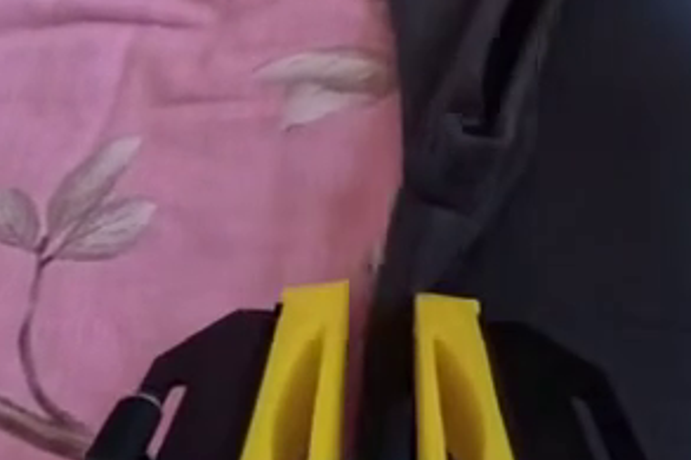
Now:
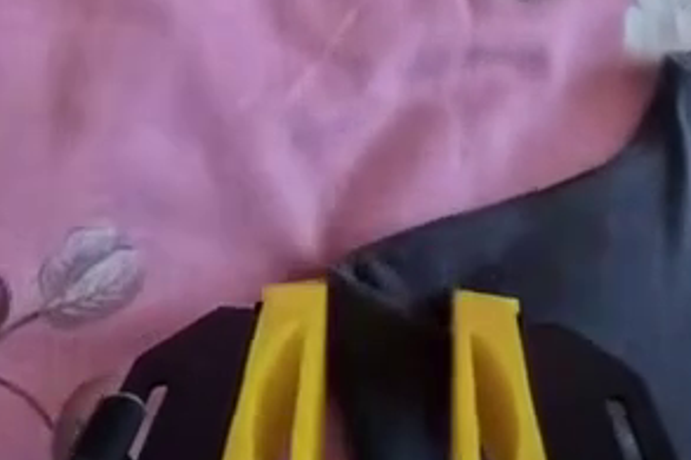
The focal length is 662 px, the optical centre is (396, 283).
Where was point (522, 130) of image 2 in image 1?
out of view
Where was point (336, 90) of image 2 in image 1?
out of view
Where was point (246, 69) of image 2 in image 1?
out of view
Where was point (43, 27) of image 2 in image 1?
out of view
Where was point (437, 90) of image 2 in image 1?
out of view
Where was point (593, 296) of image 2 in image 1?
out of view
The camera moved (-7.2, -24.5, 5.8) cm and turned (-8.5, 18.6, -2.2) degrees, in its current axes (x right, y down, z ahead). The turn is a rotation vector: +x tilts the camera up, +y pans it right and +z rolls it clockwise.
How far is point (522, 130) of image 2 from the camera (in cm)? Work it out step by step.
In image 1: out of view, so can't triangulate
Depth ≈ 20.3 cm
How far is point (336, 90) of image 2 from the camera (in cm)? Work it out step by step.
In image 1: out of view, so can't triangulate
Depth ≈ 18.3 cm
